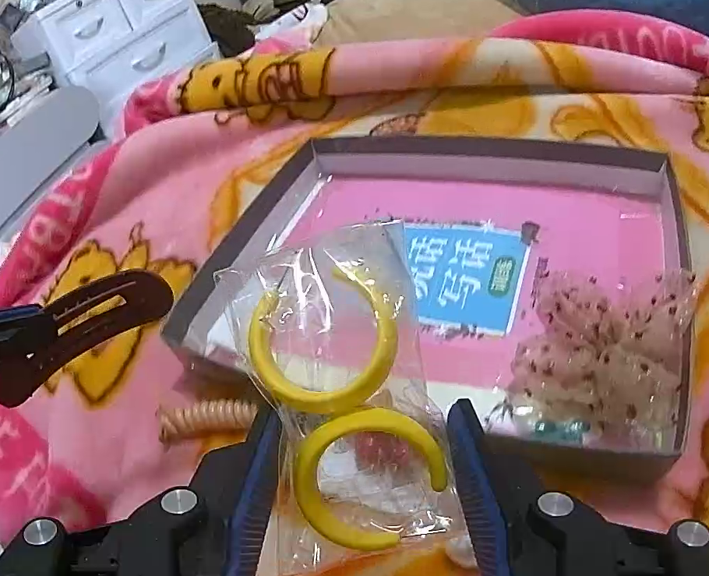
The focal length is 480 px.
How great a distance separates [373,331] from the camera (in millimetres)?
118

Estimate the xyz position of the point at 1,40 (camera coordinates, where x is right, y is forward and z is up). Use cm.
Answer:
(-112.5, 105.1, 78.6)

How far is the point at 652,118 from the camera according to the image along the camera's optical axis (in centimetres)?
35.3

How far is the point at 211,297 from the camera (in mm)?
336

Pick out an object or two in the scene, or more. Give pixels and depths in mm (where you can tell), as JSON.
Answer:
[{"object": "speckled scrunchie", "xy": [605, 349], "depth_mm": 208}, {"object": "clear packet", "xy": [340, 404]}]

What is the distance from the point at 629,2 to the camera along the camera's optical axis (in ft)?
1.330

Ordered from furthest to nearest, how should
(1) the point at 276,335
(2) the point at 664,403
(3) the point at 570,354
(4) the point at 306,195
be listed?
(4) the point at 306,195, (3) the point at 570,354, (2) the point at 664,403, (1) the point at 276,335

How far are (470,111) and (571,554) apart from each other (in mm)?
454

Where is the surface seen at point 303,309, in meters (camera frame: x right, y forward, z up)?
(-0.013, 0.125, -0.005)

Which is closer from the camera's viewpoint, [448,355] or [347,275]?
[347,275]

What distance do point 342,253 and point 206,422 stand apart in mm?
189

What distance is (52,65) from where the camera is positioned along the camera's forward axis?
42.81 inches

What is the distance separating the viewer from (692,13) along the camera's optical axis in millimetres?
348

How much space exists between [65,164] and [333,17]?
81.2 cm

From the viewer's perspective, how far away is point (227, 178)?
0.484 metres

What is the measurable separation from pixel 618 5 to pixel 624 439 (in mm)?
492

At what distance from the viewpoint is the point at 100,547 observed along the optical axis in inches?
2.65

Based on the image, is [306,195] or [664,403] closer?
[664,403]
